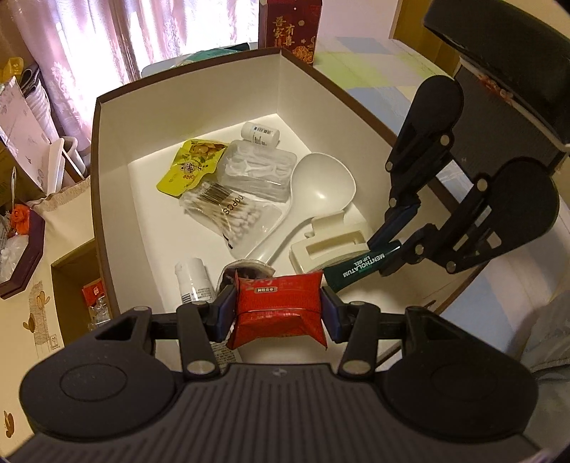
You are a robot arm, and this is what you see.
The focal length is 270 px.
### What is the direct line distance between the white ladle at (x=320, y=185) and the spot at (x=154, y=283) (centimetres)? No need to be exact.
Around 21 centimetres.

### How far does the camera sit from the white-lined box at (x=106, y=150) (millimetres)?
It's 222 millimetres away.

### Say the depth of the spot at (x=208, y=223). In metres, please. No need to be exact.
Roughly 0.27 metres from the viewpoint.

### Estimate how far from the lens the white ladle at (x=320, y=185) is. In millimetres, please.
Maybe 292 millimetres.

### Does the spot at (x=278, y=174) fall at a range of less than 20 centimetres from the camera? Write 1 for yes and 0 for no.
0

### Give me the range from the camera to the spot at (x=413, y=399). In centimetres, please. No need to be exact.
Approximately 4 centimetres.

